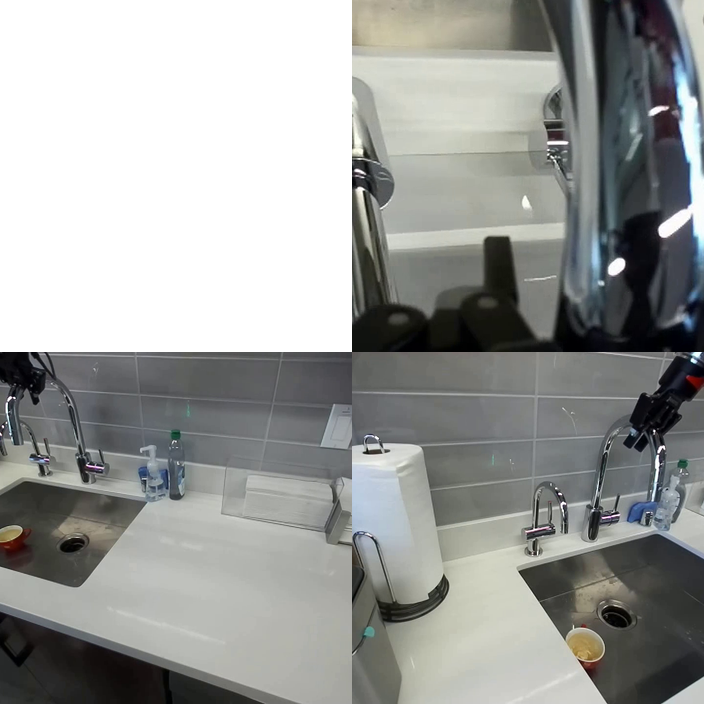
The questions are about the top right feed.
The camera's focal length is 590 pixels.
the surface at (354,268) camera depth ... 316 mm.
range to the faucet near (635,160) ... 120 mm.
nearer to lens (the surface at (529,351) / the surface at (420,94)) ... The surface at (529,351).
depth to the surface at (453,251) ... 441 mm.
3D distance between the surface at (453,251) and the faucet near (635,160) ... 336 mm.
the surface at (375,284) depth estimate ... 307 mm.
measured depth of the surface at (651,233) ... 122 mm.
